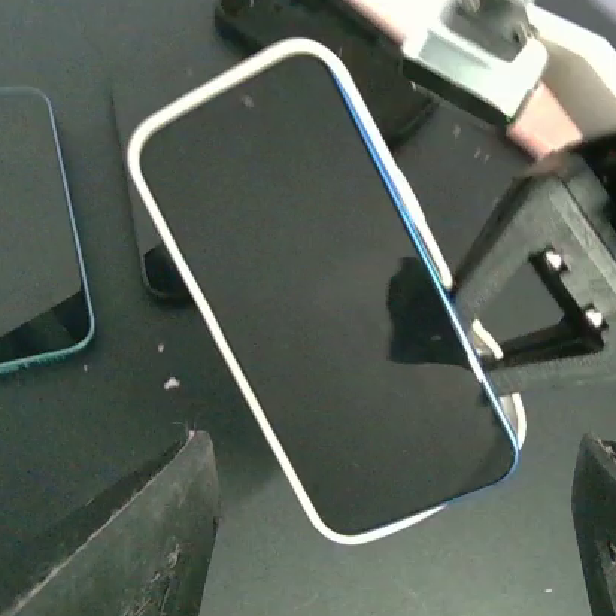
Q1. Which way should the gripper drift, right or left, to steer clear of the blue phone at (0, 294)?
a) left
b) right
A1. b)

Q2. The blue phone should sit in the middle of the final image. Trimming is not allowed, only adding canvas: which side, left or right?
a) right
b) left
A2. b)

